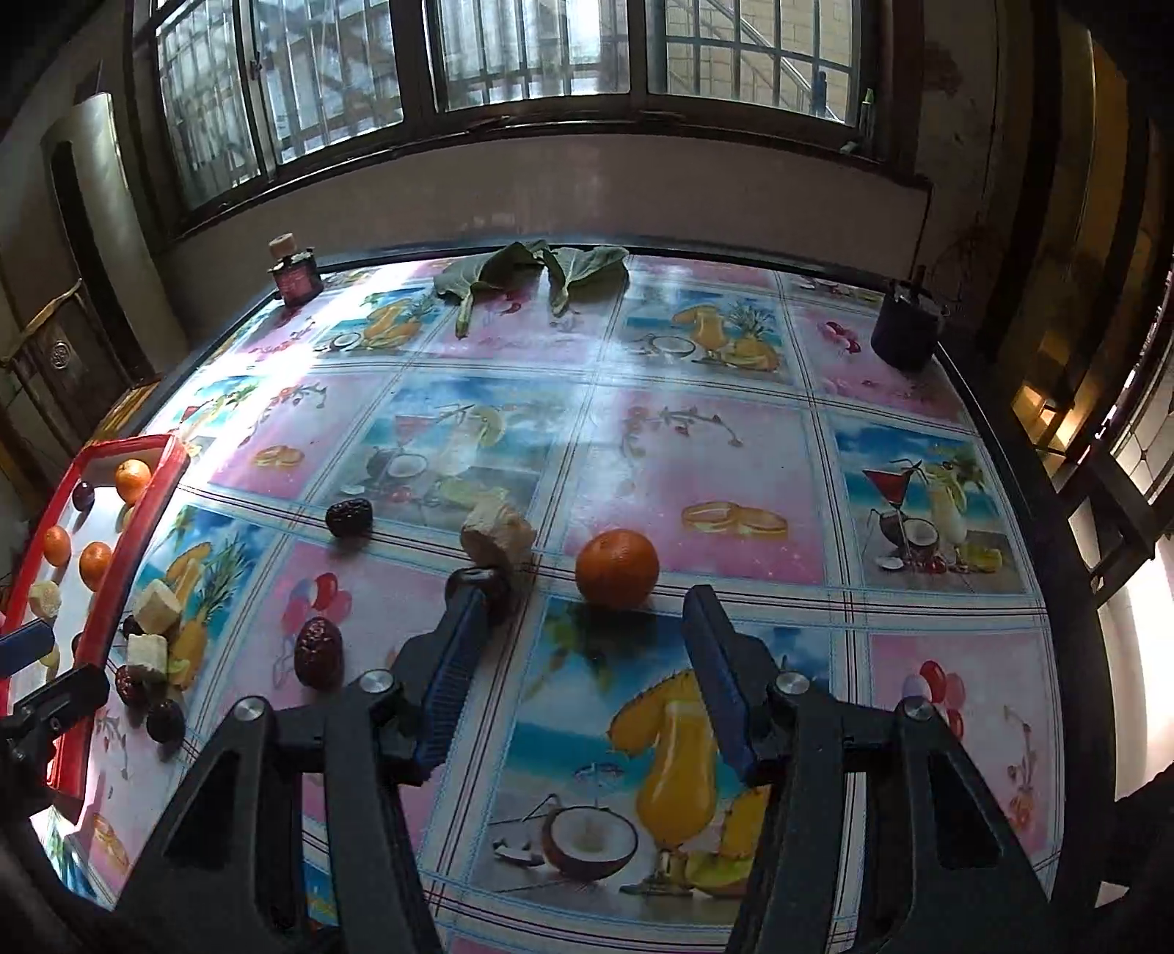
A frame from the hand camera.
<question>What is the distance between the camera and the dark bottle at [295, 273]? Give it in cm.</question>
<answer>41.9</answer>
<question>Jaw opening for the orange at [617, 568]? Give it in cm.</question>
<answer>3.3</answer>
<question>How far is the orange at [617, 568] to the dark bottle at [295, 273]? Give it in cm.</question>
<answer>52.0</answer>
